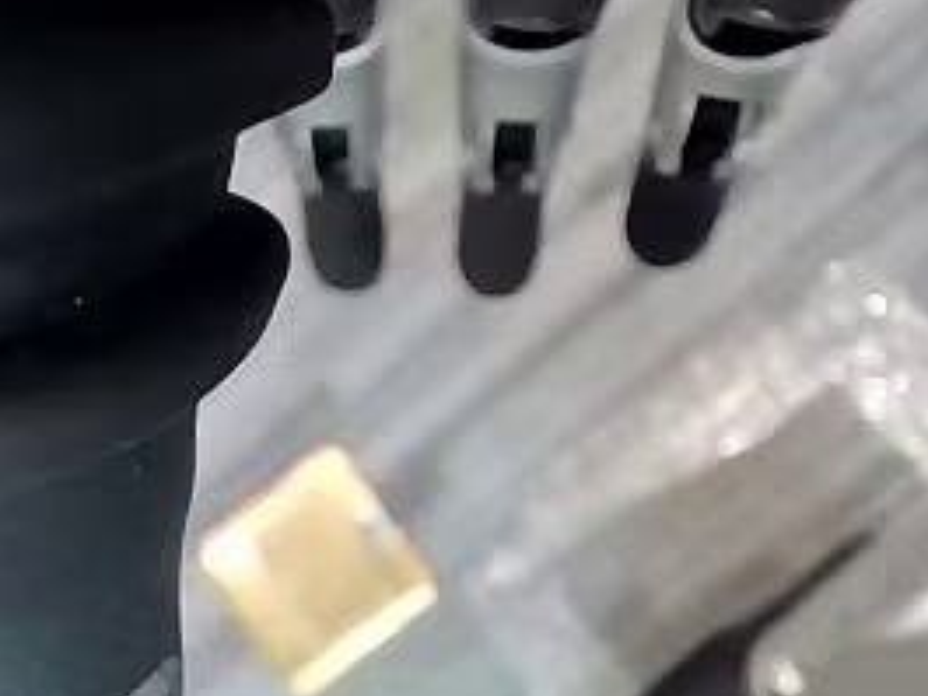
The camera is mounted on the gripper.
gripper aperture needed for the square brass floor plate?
10.4cm

